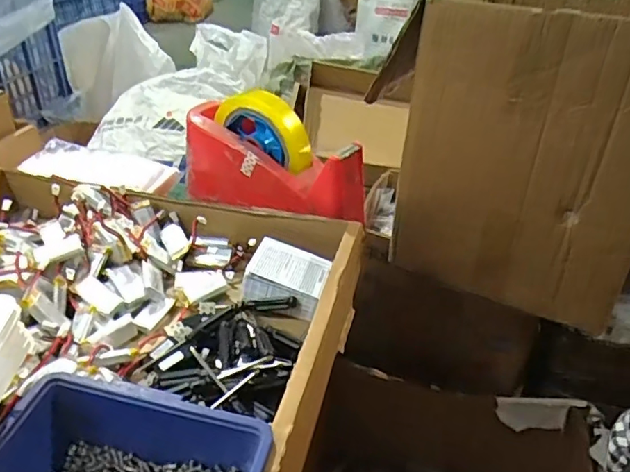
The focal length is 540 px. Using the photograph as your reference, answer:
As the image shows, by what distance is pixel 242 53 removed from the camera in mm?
1632

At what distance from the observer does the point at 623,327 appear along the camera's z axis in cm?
81.3

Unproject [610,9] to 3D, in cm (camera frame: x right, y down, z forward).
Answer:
(41.6, -31.9, 76.2)

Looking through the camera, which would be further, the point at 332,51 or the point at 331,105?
the point at 332,51

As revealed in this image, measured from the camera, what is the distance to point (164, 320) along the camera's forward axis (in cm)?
44.7

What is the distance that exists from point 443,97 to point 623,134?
0.618 feet

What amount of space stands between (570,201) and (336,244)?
277 mm

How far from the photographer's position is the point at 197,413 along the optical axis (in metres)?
0.300

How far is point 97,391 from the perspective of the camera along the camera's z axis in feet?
1.008

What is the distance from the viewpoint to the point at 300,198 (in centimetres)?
50.3

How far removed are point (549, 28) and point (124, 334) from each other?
0.469 meters

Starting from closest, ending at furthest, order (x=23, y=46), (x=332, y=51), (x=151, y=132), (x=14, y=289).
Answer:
(x=14, y=289)
(x=151, y=132)
(x=23, y=46)
(x=332, y=51)

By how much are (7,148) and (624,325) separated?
86.3cm

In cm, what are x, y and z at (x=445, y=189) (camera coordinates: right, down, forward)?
(15.4, -5.5, 63.7)

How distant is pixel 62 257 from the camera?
1.418 ft

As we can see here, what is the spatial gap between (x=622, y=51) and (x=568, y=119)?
75mm

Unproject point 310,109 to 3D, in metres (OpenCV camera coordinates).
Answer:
(-0.012, -0.314, 1.337)

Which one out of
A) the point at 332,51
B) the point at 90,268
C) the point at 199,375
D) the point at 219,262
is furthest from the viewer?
the point at 332,51

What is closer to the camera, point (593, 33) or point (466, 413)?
point (593, 33)

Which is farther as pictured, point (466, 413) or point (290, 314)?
point (466, 413)

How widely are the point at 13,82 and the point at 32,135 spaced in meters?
1.088

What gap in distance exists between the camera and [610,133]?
0.536 metres

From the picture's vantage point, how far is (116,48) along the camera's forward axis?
5.734 ft
